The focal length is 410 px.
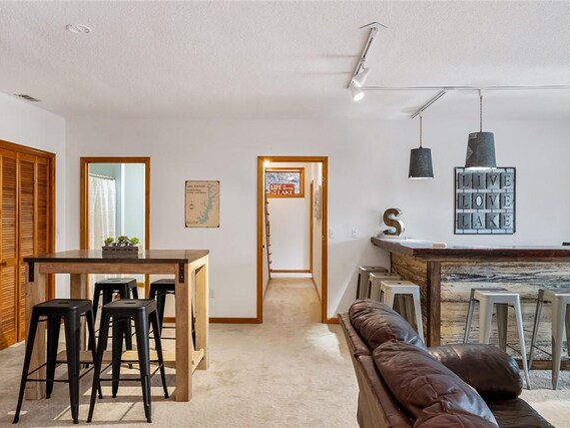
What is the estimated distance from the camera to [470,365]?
6.95 ft

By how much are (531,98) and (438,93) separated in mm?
983

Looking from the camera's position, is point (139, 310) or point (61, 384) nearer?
point (139, 310)

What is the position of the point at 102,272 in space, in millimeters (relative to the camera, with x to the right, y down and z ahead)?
(-1250, 399, 2812)

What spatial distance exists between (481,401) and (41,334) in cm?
285

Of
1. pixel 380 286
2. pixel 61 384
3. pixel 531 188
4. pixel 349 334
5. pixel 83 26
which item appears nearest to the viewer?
pixel 349 334

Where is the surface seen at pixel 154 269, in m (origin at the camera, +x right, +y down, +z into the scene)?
(-0.91, 0.38, 2.85)

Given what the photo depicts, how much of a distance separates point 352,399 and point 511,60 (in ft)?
8.90

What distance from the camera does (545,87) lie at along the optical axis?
3.58 metres

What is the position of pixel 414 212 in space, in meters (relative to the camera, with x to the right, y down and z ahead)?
(1.58, -0.01, 4.98)

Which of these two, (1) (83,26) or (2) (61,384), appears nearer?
(1) (83,26)

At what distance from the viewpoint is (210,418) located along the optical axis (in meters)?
2.63

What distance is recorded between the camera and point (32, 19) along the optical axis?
7.91ft

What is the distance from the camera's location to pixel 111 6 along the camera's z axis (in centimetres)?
226

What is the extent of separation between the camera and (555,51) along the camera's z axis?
2.81 meters

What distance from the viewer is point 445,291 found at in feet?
11.3

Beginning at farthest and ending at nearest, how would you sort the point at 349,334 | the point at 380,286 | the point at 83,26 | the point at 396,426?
the point at 380,286 → the point at 83,26 → the point at 349,334 → the point at 396,426

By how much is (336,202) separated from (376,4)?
295cm

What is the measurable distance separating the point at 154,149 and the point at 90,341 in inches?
102

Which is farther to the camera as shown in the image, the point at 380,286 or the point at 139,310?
the point at 380,286

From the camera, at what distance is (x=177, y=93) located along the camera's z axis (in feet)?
12.8

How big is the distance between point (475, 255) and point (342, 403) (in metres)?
1.57

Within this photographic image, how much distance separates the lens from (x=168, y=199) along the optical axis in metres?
4.99
